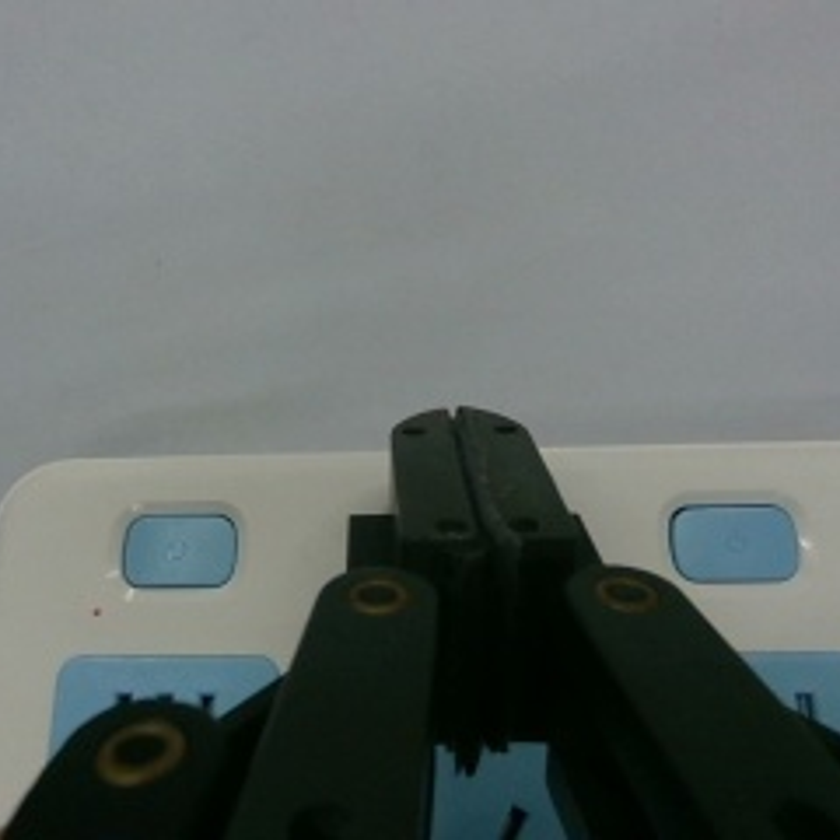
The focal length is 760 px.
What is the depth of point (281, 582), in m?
0.115
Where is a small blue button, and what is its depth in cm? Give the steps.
Pixel: (733, 540)
Edge pixels: (673, 544), (796, 544)
Size in pixels = 796 - 673 = 123 px
True size: about 1.8 cm
Depth = focal length * true size / size in pixels = 760 * 1.8 / 123 = 11.1 cm
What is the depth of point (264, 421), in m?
0.156
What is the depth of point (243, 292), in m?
0.165
